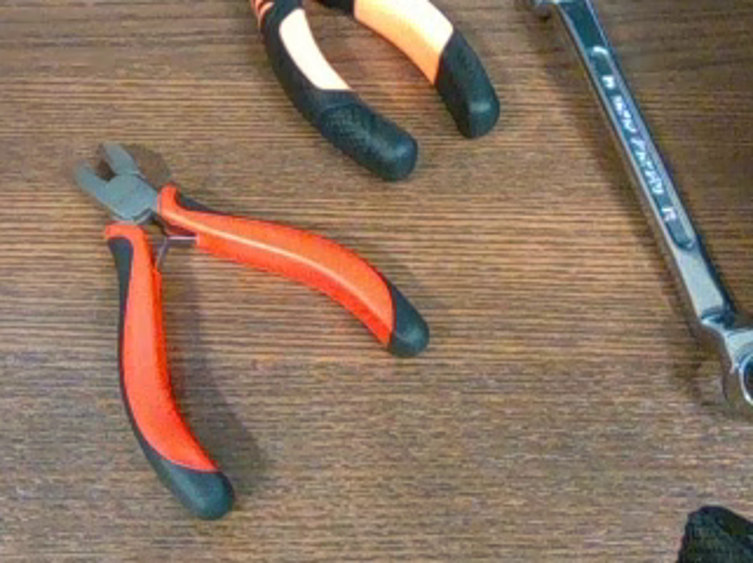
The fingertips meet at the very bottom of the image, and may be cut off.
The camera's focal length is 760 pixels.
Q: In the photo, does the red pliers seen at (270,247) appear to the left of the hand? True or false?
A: True.
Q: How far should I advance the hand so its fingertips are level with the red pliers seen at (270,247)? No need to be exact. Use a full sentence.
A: Only counting the approach direction, the red pliers seen at (270,247) are forward of the fingertip plane by 11 cm.
